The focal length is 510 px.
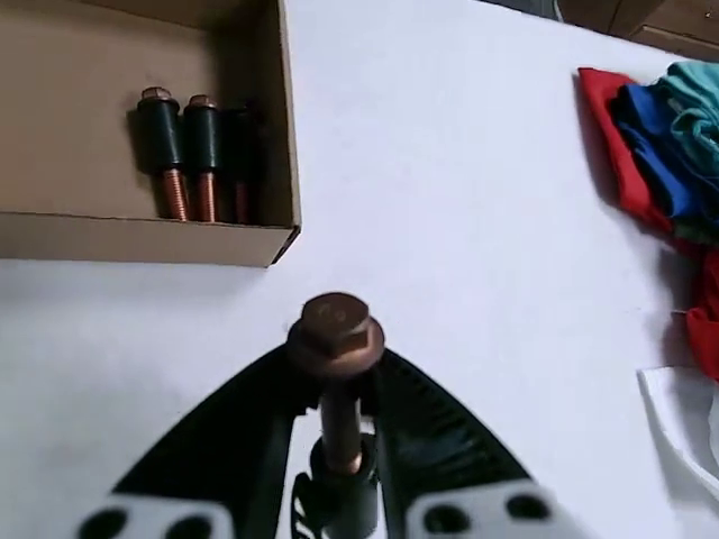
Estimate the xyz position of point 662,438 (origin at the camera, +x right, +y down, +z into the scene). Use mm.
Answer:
(209, 115, 352)

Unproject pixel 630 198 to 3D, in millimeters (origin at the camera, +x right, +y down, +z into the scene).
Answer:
(219, -59, 412)

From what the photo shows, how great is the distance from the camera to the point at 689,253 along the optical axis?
0.444 meters

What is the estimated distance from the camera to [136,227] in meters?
0.223

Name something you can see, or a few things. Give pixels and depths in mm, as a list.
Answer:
- copper hex-headed bolt (335, 332): 113 mm

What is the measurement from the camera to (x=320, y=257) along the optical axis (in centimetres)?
30.3

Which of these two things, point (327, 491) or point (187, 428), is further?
point (327, 491)

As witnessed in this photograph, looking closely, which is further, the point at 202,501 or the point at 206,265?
the point at 206,265

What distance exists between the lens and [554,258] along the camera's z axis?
378 mm

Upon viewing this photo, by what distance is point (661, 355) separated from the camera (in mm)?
384

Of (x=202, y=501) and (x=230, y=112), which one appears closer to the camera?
(x=202, y=501)

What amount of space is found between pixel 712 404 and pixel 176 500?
0.405 metres

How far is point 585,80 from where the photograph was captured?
46.1 cm

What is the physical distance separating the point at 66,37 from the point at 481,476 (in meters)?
0.322

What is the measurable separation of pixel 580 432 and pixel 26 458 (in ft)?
1.000

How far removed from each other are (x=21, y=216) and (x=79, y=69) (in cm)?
12.6

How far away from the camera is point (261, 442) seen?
3.62 inches

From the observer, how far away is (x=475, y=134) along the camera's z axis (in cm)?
39.6
